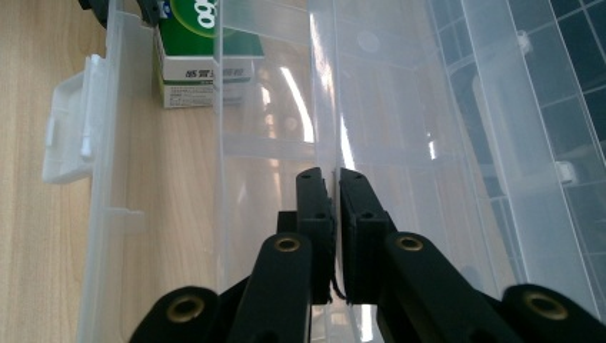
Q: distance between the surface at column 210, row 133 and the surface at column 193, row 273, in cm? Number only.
12.8
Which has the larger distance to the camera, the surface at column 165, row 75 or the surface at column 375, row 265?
surface at column 165, row 75
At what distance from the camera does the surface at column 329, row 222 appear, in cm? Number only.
7.9
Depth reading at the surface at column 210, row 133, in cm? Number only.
29.9
